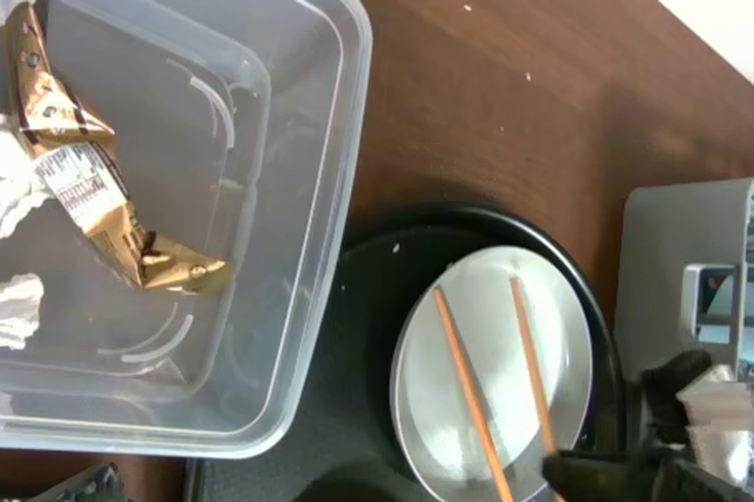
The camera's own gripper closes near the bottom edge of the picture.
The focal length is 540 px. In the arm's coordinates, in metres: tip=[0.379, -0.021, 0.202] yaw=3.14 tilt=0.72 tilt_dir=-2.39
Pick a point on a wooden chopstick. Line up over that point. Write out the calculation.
Wooden chopstick: at (443, 300)
Where the gripper would land: (168, 367)
Gap right in the image ~ 0.173 m
Gap up in the image ~ 0.036 m
Image right, in the arm's axes = (cos(yaw), sin(yaw)) = (cos(3.14), sin(3.14)) = (-1.000, 0.002)
Image up, in the arm's axes = (-sin(yaw), cos(yaw)) = (-0.002, -1.000)
Move = gap right * image right + gap up * image up = 0.173 * (-1.000, 0.002) + 0.036 * (-0.002, -1.000) = (-0.173, -0.036) m
Goal = tip + move = (0.379, -0.021) + (-0.173, -0.036) = (0.206, -0.057) m
Distance to move = sqrt((-0.173)**2 + (-0.036)**2) = 0.177 m
Already lined up (within 0.02 m)? 0.177 >= 0.02, so no
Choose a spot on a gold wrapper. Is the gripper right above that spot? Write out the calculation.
Gold wrapper: at (67, 133)
Where the gripper would land: (168, 367)
Gap right in the image ~ -0.047 m
Gap up in the image ~ 0.101 m
Image right, in the arm's axes = (cos(yaw), sin(yaw)) = (cos(3.14), sin(3.14)) = (-1.000, 0.002)
Image up, in the arm's axes = (-sin(yaw), cos(yaw)) = (-0.002, -1.000)
Move = gap right * image right + gap up * image up = -0.047 * (-1.000, 0.002) + 0.101 * (-0.002, -1.000) = (0.047, -0.101) m
Goal = tip + move = (0.379, -0.021) + (0.047, -0.101) = (0.426, -0.122) m
Distance to move = sqrt(0.047**2 + (-0.101)**2) = 0.111 m
Lined up (within 0.02 m)? 0.111 >= 0.02, so no
